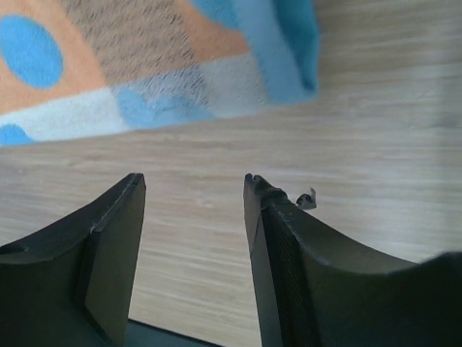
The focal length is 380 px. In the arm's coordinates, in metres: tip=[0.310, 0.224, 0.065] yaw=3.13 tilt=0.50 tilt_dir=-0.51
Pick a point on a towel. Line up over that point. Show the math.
Towel: at (46, 22)
Spot straight below the gripper: (240, 116)
Gap right in the image ≈ -0.112 m
Gap up in the image ≈ 0.031 m
Image right, in the arm's axes = (cos(yaw), sin(yaw)) = (cos(3.13), sin(3.13)) = (-1.000, 0.012)
Image up, in the arm's axes = (-sin(yaw), cos(yaw)) = (-0.012, -1.000)
Move = gap right * image right + gap up * image up = -0.112 * (-1.000, 0.012) + 0.031 * (-0.012, -1.000) = (0.112, -0.032) m
Goal = tip + move = (0.310, 0.224) + (0.112, -0.032) = (0.422, 0.192) m
Length of the move = sqrt(0.112^2 + (-0.032)^2) = 0.116 m
Already lined up (within 0.02 m)? 0.116 >= 0.02, so no
